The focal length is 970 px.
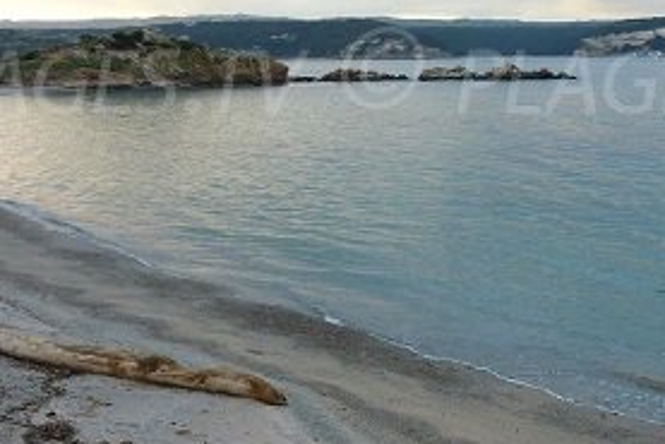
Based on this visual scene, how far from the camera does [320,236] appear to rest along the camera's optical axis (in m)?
30.4

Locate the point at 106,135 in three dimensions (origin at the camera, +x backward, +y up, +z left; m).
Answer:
(-68.70, 6.05, 15.31)

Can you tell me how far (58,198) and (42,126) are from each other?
38.8 metres

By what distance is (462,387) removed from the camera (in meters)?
16.4

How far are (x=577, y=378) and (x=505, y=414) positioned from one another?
2500 millimetres

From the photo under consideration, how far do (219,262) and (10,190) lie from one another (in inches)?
696

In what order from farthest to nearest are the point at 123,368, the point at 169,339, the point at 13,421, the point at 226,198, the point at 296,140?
1. the point at 296,140
2. the point at 226,198
3. the point at 169,339
4. the point at 123,368
5. the point at 13,421

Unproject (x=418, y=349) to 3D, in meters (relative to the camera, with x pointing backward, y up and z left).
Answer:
(-18.82, -2.42, -1.68)

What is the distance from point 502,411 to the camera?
1516cm

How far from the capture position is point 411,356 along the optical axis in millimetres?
18214

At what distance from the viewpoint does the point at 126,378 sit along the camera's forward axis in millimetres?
14995

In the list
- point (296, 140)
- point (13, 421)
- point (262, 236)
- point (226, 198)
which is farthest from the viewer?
point (296, 140)

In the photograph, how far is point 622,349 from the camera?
60.6ft

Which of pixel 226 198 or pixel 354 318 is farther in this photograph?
pixel 226 198

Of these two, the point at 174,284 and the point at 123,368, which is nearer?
the point at 123,368

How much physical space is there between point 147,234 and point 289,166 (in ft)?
61.0

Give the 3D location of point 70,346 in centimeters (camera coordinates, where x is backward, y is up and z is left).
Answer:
(-1586, -188, 398)

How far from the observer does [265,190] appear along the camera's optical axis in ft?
134

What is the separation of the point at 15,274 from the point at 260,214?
11352 millimetres

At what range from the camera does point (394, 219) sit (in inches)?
1323

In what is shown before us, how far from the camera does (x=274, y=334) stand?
1964 centimetres

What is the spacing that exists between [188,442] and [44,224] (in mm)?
21730
